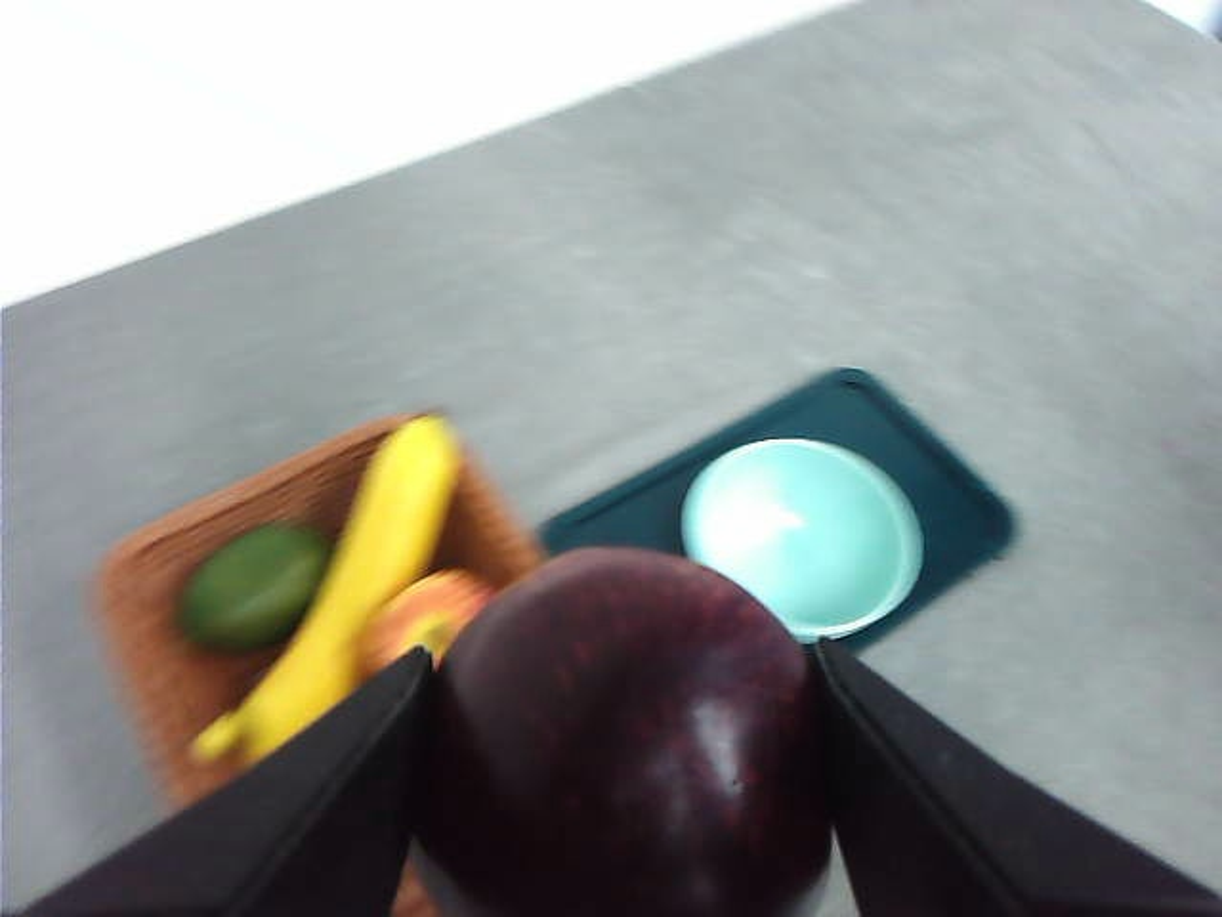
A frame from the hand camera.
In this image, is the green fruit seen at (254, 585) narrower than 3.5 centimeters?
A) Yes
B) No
B

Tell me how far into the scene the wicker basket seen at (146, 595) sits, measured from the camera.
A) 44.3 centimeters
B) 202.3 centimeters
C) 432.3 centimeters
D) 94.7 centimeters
A

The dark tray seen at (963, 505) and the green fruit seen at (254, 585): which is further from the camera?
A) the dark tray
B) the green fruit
A

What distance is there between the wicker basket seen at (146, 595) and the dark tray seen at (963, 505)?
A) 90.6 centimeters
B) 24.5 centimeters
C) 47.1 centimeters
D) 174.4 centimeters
C

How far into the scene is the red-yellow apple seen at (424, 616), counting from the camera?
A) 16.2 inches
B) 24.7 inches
A

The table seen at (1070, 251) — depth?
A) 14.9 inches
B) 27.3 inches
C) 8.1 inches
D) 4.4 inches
B

